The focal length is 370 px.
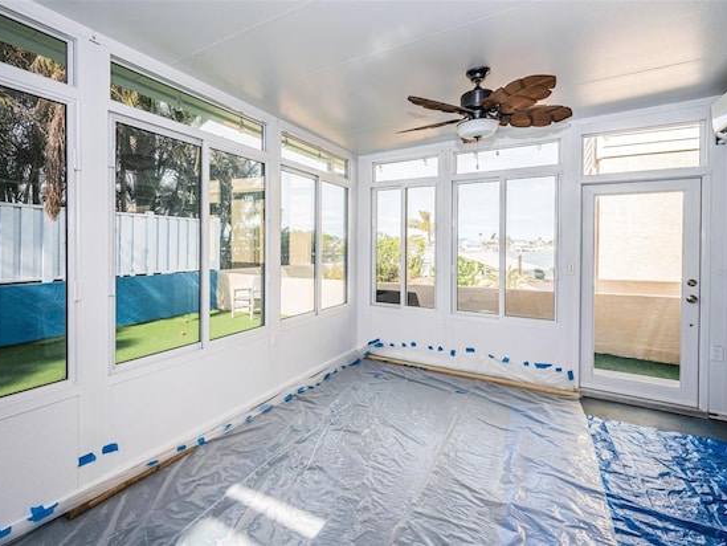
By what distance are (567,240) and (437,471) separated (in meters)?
2.77

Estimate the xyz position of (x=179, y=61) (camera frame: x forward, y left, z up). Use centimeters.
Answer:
(254, 130, 148)

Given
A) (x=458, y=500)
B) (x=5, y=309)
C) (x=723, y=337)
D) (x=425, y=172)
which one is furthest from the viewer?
(x=425, y=172)

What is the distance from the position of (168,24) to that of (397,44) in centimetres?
140

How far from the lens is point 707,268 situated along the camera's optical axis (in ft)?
11.7

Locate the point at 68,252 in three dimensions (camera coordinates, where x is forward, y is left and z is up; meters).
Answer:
(2.06, 1.72, 0.12)

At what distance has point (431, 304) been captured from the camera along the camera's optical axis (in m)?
4.88

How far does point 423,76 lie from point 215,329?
8.57 feet

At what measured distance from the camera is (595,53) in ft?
8.56

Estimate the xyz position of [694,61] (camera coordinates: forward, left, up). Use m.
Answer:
(2.79, -2.32, 1.49)

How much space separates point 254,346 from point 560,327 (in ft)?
10.5

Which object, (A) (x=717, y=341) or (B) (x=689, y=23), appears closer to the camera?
(B) (x=689, y=23)

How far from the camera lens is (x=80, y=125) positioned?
82.2 inches

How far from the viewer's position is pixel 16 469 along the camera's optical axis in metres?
1.82

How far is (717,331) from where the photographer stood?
3.54 meters

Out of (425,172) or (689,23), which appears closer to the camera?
(689,23)

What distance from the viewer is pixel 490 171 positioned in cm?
444

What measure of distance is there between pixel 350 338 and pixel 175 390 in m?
2.77

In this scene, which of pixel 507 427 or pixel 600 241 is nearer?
pixel 507 427

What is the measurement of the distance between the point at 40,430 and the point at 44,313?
0.63 m

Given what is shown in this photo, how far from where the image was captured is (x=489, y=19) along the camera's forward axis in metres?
2.18

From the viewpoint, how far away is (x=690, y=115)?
3.57 metres

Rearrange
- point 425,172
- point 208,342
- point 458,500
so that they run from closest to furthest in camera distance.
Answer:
point 458,500, point 208,342, point 425,172
